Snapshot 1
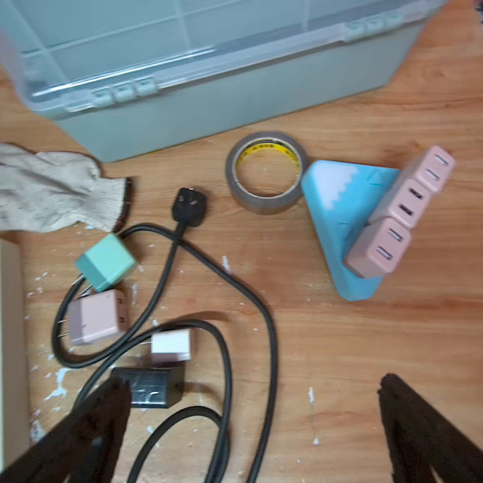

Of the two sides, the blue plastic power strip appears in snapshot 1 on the right.
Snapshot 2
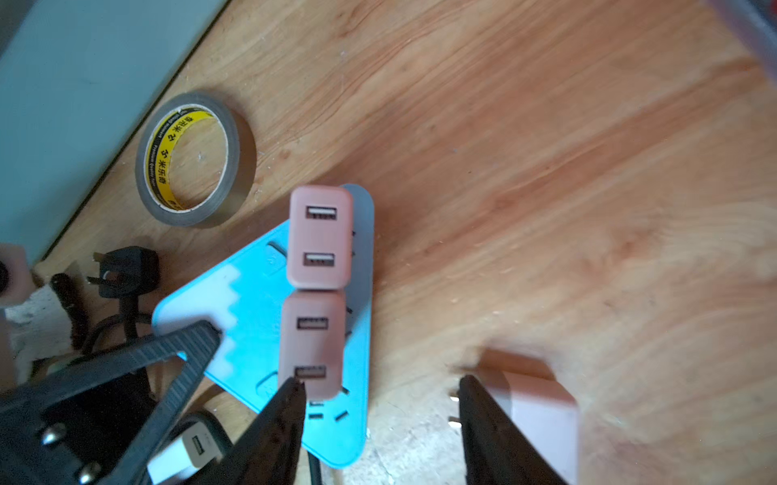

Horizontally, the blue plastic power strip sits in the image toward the left.
